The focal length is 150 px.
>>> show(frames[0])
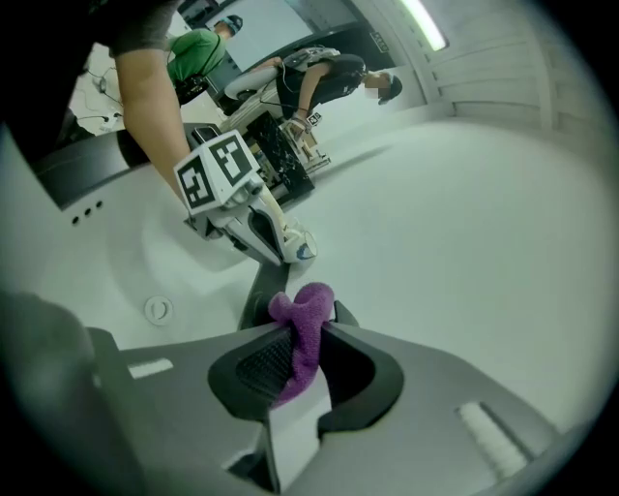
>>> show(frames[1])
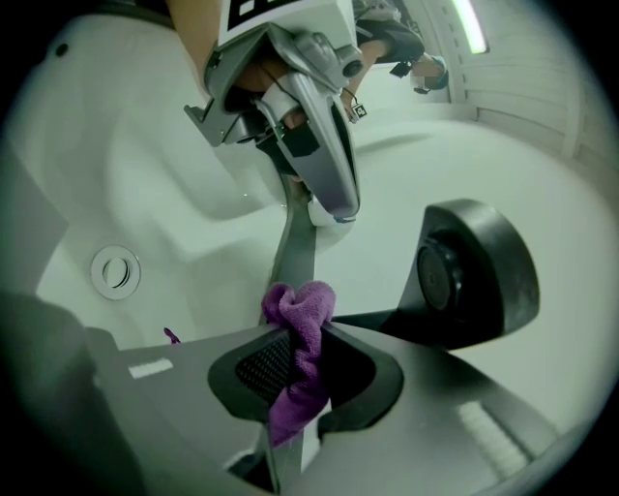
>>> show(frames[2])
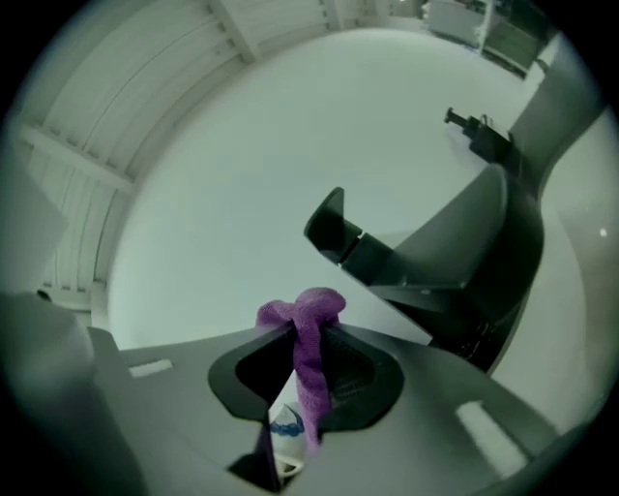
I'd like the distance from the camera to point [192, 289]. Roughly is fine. That's 260 mm.
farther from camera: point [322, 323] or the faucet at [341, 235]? It's the faucet at [341, 235].
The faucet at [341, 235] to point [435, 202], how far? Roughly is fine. Just about 178 mm.
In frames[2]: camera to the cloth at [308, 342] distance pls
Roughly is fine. The camera is 89 mm from the cloth at [308, 342].
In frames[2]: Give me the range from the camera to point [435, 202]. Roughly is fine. About 178 mm.
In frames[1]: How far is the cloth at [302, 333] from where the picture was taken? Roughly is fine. It's 88 mm away.
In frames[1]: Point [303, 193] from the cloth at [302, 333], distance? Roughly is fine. 269 mm
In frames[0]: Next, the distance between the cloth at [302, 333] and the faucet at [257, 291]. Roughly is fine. Roughly 228 mm in a straight line.
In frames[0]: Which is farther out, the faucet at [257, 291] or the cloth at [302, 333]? The faucet is deeper.
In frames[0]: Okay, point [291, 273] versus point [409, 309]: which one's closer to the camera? Point [409, 309] is closest.
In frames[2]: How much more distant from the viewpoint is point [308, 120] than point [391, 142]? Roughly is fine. 64 mm, approximately.
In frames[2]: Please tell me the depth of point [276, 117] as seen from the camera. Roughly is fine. Maybe 313 mm.
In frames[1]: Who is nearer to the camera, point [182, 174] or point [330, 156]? I'd say point [330, 156].
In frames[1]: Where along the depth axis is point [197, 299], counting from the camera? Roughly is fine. The depth is 146 mm.
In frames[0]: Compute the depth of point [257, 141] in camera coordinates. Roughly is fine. Around 662 mm.
